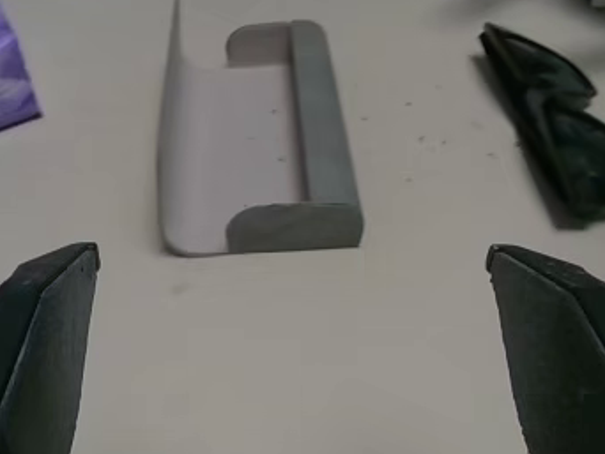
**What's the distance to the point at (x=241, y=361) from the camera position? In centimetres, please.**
I'd estimate 25.5 centimetres.

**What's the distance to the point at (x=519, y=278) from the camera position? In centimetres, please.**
I'd estimate 10.9 centimetres.

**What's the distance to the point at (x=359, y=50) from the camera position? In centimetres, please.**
I'd estimate 41.3 centimetres.

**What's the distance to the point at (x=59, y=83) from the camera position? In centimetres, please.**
I'd estimate 39.6 centimetres.

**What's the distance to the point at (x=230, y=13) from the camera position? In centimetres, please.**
I'd estimate 45.3 centimetres.

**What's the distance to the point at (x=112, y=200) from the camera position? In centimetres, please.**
I'd estimate 32.1 centimetres.

